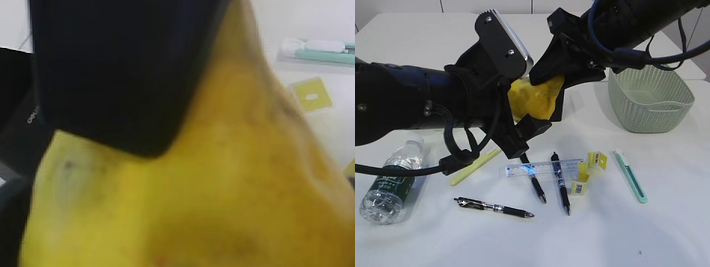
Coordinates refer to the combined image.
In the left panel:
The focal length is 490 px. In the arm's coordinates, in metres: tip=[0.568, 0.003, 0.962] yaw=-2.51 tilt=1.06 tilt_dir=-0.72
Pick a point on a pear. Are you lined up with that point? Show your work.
Pear: at (193, 240)
Spot straight below the gripper: (182, 213)
Gap right in the picture: about 0.015 m
Gap up in the picture: about -0.021 m
Picture right, in the arm's axes = (cos(yaw), sin(yaw)) = (cos(-2.51), sin(-2.51)) = (-0.807, -0.590)
Picture up, in the arm's axes = (-sin(yaw), cos(yaw)) = (0.590, -0.807)
Move = gap right * picture right + gap up * picture up = 0.015 * (-0.807, -0.590) + (-0.021) * (0.590, -0.807) = (-0.024, 0.008) m
Target = tip + move = (0.568, 0.003) + (-0.024, 0.008) = (0.544, 0.011) m
Length of the move = sqrt((-0.024)^2 + 0.008^2) = 0.025 m
Lined up (within 0.02 m)? 0.025 >= 0.02, so no
